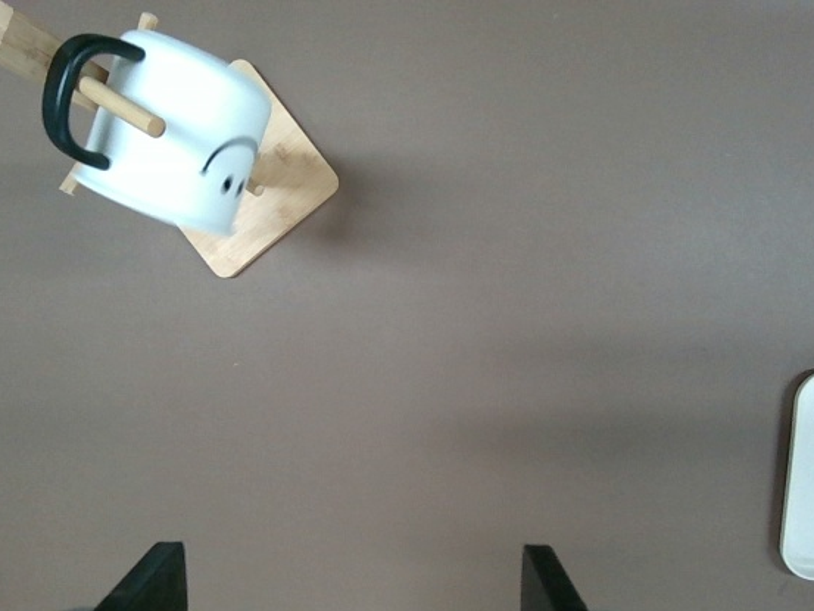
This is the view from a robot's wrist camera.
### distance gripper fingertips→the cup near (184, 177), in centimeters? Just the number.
23.6

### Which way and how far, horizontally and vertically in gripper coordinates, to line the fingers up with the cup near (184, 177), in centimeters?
10.1 left, 14.7 up

